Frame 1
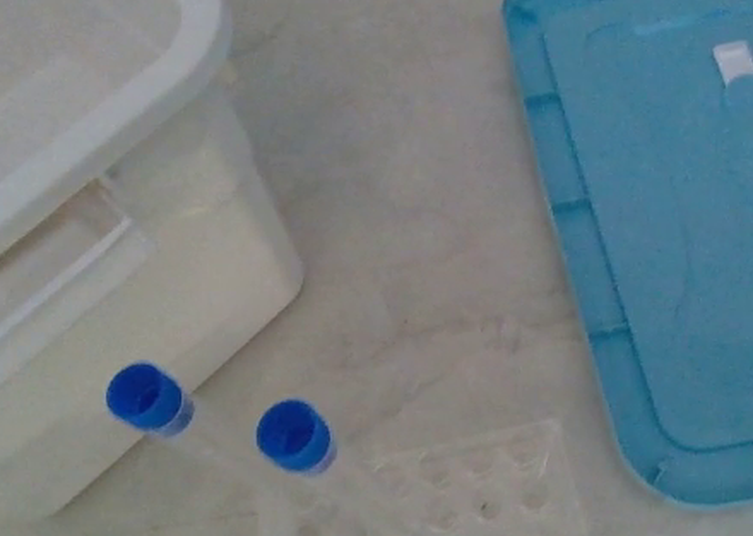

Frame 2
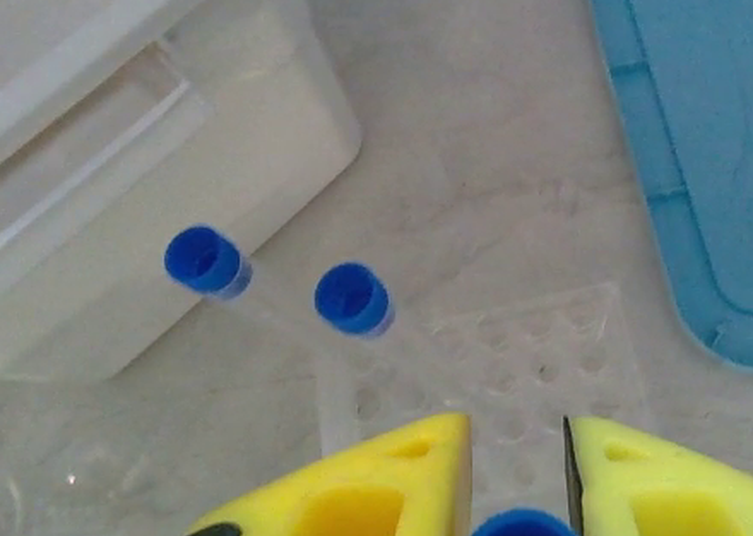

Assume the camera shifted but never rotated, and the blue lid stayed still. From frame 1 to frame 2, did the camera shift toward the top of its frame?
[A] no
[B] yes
A
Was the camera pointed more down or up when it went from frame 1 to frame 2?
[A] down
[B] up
A
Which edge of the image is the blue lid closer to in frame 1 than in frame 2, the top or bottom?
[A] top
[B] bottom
B
